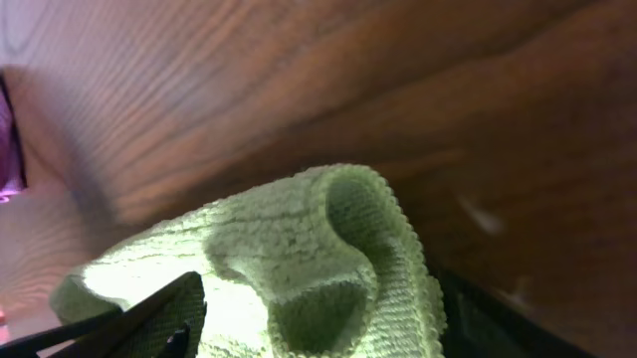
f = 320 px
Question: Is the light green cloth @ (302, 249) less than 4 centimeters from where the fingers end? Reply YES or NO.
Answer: YES

